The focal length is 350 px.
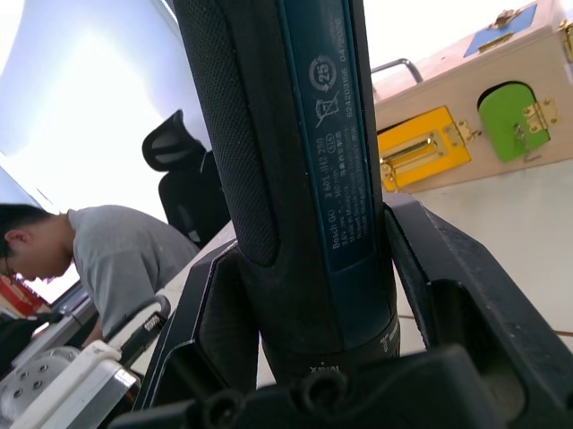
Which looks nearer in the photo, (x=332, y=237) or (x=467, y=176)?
(x=332, y=237)

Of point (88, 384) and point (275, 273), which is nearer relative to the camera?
point (275, 273)

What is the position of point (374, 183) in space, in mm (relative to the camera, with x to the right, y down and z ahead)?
(17, -6, 71)

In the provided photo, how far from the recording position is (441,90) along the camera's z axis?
0.350 meters

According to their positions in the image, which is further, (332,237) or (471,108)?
(471,108)

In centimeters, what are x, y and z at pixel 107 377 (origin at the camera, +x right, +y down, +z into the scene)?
(-7.7, 7.1, 14.8)

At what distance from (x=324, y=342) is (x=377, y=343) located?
1.3 cm

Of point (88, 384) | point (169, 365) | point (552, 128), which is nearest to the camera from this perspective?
point (169, 365)

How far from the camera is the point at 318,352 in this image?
0.078m

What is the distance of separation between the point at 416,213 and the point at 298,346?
38 mm

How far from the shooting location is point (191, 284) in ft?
0.248

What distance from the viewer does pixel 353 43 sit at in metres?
0.061

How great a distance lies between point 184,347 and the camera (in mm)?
60

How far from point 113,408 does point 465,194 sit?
0.391m

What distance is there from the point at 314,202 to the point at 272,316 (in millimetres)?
29

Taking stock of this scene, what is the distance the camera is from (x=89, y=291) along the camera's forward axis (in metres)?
0.901

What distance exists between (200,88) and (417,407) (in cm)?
5.7

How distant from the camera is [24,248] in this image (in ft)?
3.026

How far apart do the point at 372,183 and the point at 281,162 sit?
0.021m

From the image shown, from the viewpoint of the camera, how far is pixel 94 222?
2.960 ft

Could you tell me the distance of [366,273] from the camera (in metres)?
0.074

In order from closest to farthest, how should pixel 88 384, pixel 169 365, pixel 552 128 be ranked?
pixel 169 365 < pixel 88 384 < pixel 552 128

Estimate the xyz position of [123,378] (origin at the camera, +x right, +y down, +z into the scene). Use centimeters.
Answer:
(-7.0, 7.1, 14.8)
